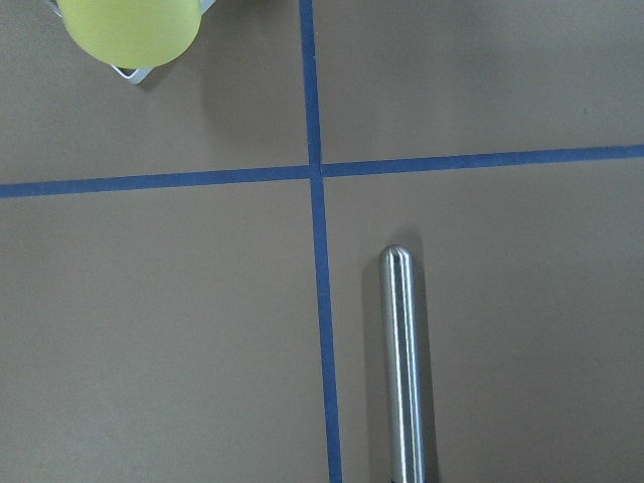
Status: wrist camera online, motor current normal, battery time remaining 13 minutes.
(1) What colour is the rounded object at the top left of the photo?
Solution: It is yellow-green.
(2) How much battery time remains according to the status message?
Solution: 13 minutes.
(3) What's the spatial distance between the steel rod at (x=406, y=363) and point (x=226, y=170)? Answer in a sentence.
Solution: The distance of the steel rod at (x=406, y=363) from point (x=226, y=170) is about 19.5 cm.
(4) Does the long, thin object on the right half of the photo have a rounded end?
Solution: Yes, it does.
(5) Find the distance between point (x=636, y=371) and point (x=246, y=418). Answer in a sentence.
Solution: The Euclidean distance from point (x=636, y=371) to point (x=246, y=418) measures 30.2 cm.
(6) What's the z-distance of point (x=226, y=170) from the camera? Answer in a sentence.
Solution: The distance from the camera to point (x=226, y=170) is 34.9 cm.
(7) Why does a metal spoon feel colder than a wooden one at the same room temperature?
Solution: Metal conducts heat away from your hand faster than wood does.
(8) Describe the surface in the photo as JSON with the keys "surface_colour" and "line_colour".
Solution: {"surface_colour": "grey-brown", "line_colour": "blue"}
